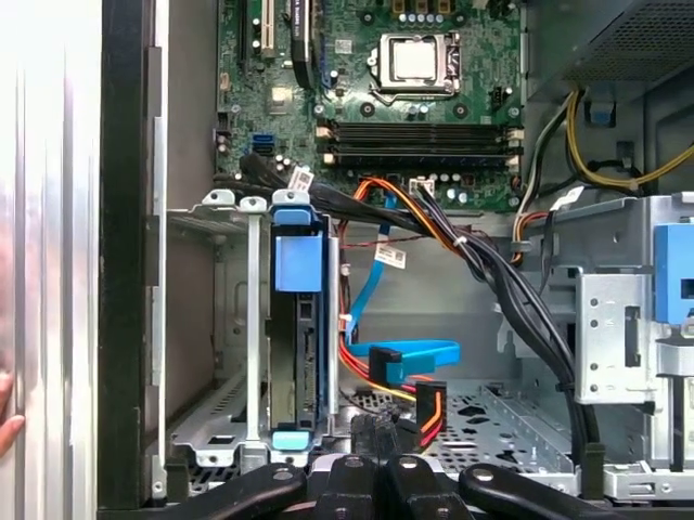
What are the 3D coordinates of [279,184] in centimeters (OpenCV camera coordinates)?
(-4.3, -5.3, 27.8)

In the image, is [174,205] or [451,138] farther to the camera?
[451,138]

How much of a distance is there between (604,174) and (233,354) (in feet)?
1.122

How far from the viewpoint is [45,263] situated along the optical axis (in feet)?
1.181

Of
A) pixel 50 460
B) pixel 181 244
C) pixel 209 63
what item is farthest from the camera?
pixel 50 460

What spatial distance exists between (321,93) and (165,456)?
27.8cm

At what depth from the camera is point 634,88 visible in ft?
1.080

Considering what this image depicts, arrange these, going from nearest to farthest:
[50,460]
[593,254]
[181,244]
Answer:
[593,254] < [181,244] < [50,460]

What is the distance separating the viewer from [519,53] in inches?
13.68

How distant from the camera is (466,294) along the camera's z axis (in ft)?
1.192

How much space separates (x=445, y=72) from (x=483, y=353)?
233mm

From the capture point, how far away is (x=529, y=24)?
35.0cm

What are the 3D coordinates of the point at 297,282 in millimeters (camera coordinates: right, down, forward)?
(-22, 8, 203)

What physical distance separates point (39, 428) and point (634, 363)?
0.435 metres

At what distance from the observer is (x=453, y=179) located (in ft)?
1.098

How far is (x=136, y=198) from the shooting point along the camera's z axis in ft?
0.608

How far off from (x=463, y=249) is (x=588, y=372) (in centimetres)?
11.1

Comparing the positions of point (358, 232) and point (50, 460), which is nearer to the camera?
point (358, 232)

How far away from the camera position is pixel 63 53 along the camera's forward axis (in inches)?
14.19

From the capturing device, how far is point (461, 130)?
33.9cm

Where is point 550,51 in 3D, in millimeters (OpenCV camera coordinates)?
(153, -160, 317)

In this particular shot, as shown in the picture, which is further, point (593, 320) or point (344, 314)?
point (344, 314)

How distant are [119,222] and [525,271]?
0.270 metres
